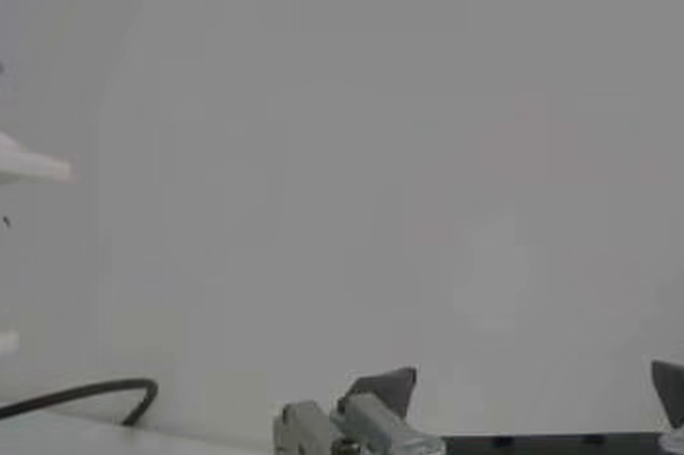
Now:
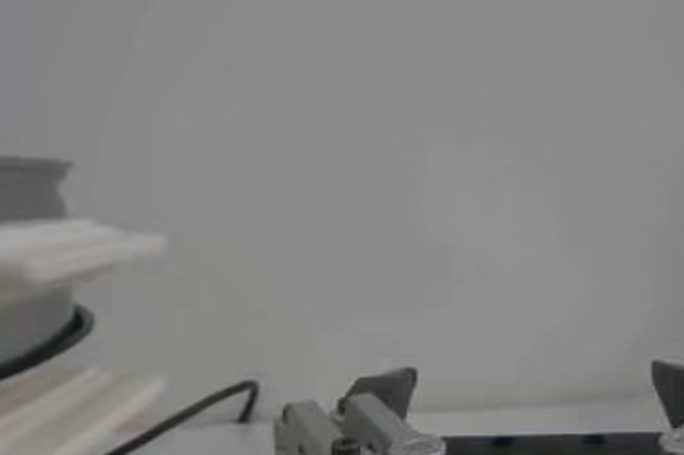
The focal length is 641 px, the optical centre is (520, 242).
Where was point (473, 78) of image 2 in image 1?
[482, 125]
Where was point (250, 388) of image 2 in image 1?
[147, 388]
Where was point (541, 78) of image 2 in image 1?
[551, 144]
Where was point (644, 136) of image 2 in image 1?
[641, 229]
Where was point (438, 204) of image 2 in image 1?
[412, 244]
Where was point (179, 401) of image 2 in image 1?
[65, 386]
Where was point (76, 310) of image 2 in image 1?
out of view
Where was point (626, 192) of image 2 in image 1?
[610, 283]
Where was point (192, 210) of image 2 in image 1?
[149, 182]
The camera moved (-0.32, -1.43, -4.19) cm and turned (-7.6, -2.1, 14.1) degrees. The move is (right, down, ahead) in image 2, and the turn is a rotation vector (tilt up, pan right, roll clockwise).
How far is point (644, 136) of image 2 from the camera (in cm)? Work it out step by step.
In image 1: (641, 229)
Lens distortion: small
With the camera's turn undone = (641, 229) rotated by (7.6, 2.1, -14.1) degrees = (650, 111)
Disparity in y = 111 − 136 = -25 px
Pixels from centre = 111 − 242 = -131 px
Depth = (focal length × move down − pixels from centre × move ahead) / disparity = (641 × (-1.43) − (-131) × (-4.19)) / (-25) = (-916.63 − 548.89) / (-25) = -1465.52 / (-25) = 58.6 cm
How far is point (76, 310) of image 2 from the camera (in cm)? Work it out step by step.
In image 1: out of view, so can't triangulate
Estimated depth ≈ 29.8 cm
